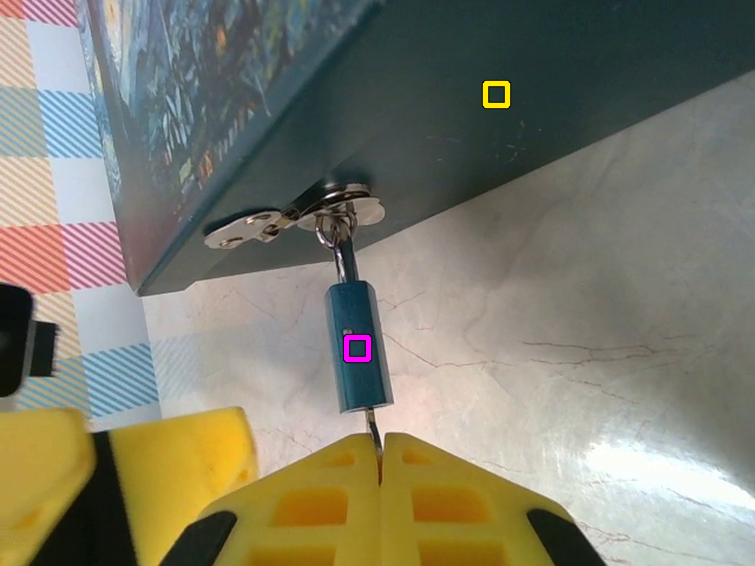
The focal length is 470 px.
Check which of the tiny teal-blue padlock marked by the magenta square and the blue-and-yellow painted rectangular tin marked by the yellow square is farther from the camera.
the tiny teal-blue padlock
